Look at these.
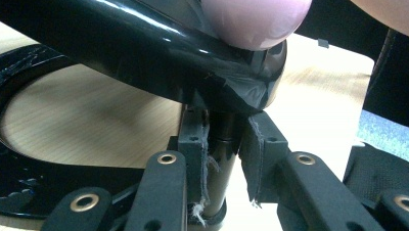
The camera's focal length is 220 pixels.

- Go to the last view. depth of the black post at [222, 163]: 101mm
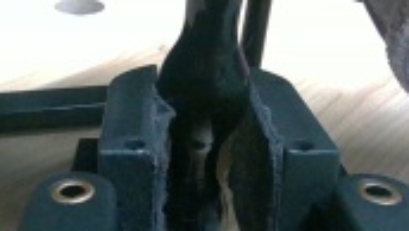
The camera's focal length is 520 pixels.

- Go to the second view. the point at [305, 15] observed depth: 537mm
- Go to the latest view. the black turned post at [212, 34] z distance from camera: 87mm
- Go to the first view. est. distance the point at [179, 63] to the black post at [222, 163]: 52mm
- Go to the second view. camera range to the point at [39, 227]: 65mm
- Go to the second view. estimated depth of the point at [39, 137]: 303mm
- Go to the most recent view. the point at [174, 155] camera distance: 96mm
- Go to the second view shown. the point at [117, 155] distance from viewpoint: 76mm
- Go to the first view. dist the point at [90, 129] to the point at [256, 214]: 154mm
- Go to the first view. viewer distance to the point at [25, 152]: 168mm
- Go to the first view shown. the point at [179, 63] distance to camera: 70mm
